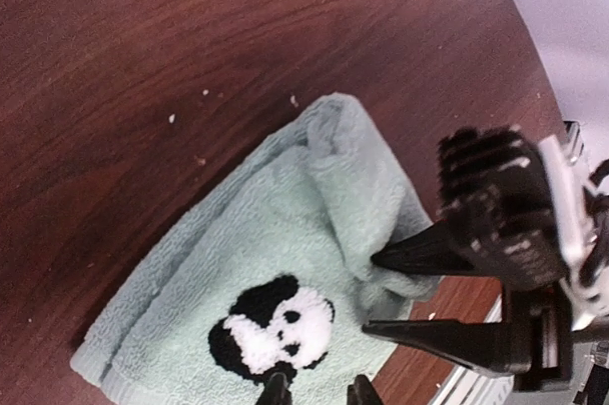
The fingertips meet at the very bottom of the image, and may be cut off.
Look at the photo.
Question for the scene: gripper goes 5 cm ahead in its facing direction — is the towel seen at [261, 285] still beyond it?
yes
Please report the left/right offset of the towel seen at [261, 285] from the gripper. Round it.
3 cm to the left
